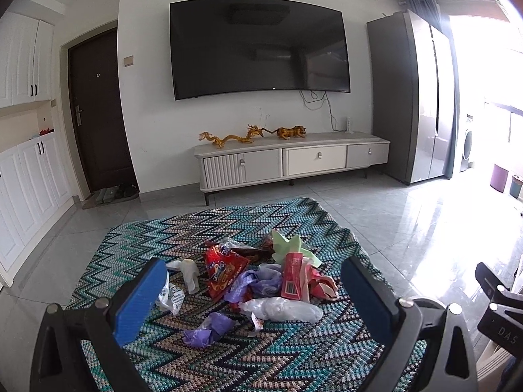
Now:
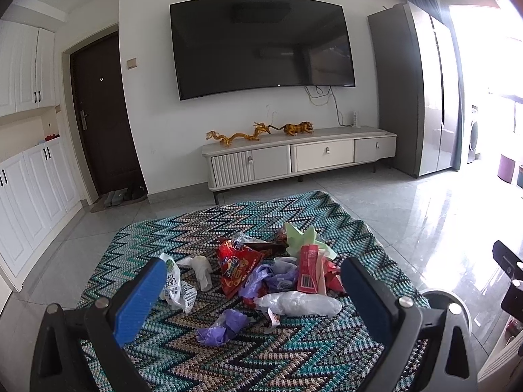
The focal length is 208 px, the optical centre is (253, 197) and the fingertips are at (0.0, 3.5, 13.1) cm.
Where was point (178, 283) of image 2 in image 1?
[167, 286]
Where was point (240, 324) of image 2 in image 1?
[225, 327]
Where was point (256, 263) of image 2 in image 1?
[242, 269]
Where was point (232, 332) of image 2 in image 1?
[217, 335]
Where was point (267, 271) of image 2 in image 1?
[252, 277]
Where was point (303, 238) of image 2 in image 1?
[288, 246]
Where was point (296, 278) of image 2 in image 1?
[281, 284]
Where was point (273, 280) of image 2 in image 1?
[258, 286]
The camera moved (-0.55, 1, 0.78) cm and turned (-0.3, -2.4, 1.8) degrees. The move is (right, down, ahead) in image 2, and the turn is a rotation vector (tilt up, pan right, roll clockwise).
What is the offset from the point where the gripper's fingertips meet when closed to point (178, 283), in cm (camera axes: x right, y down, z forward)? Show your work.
Match in image 1: (167, 286)
Lens distortion: too large to triangulate
Depth ≈ 26.5 cm
Right of the camera ≈ -10.7 cm
Down from the camera ≈ 12.4 cm
From the fingertips = (right, down, depth) − fingertips = (-10.7, 12.4, 26.5) − (0.0, 3.5, 13.1) = (-10.7, 8.9, 13.4) cm
Between the fingers? no
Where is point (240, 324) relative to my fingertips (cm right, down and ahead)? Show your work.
Match in image 1: (225, 327)
Lens distortion: too large to triangulate
Depth ≈ 21.6 cm
Right of the camera ≈ -1.6 cm
Down from the camera ≈ 15.4 cm
From the fingertips = (right, down, depth) − fingertips = (-1.6, 15.4, 21.6) − (0.0, 3.5, 13.1) = (-1.6, 11.9, 8.5) cm
Between the fingers? no
